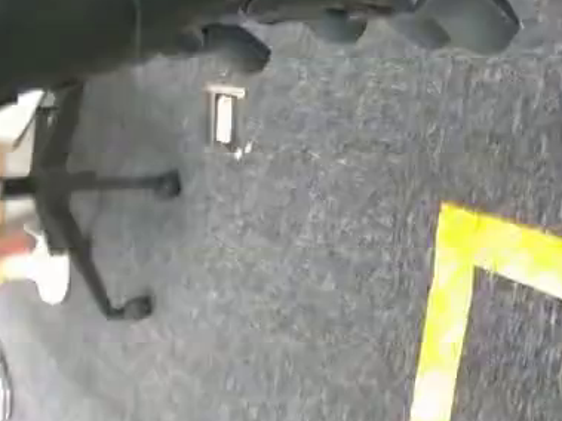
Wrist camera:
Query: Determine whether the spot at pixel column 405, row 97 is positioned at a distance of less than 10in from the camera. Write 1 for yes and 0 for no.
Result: 0
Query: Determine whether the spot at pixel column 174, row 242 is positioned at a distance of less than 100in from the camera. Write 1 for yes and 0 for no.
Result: 1
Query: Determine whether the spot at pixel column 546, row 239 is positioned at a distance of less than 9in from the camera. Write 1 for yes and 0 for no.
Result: 0
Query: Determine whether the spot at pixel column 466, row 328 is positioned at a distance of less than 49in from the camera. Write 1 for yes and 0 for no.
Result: 1
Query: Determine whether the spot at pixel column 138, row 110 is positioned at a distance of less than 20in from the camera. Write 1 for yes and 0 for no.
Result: 0
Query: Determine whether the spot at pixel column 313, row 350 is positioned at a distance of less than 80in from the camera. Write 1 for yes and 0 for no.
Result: 1
